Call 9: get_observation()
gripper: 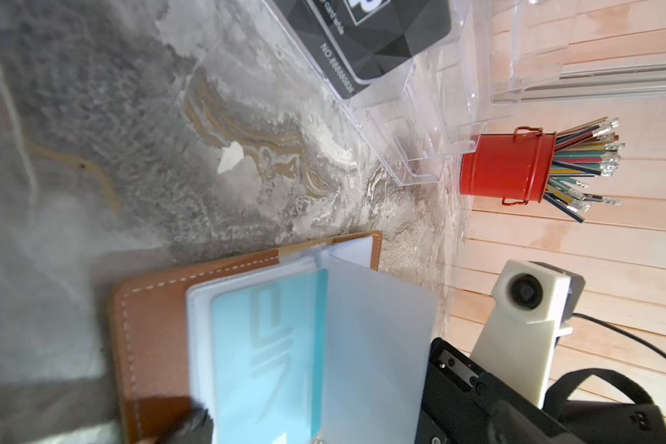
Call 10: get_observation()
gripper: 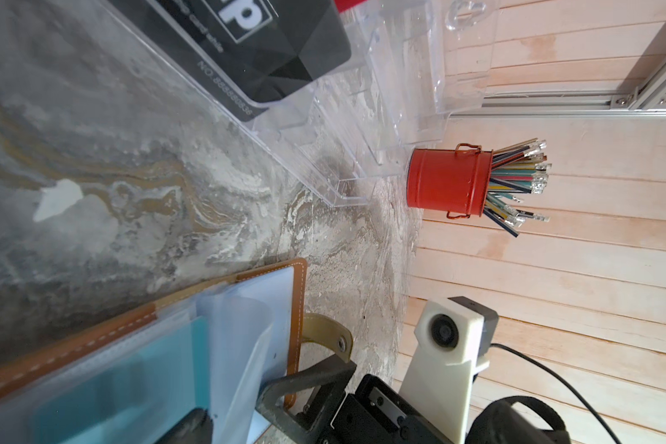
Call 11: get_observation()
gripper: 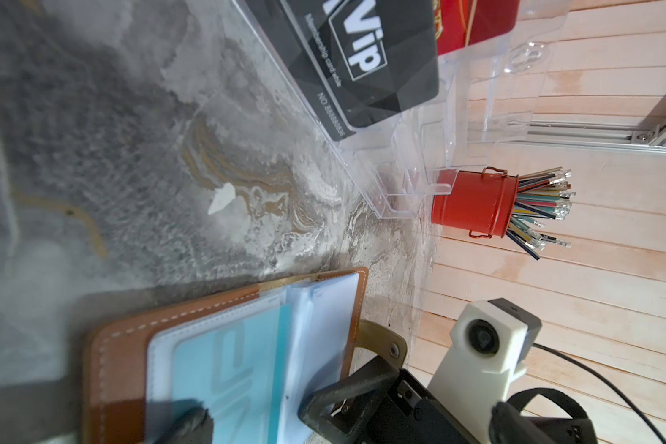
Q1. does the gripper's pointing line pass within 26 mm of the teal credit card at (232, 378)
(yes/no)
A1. No.

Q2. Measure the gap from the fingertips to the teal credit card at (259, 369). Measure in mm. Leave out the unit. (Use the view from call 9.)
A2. 41

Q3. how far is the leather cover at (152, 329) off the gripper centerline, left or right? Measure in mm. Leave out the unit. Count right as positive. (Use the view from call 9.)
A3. -54

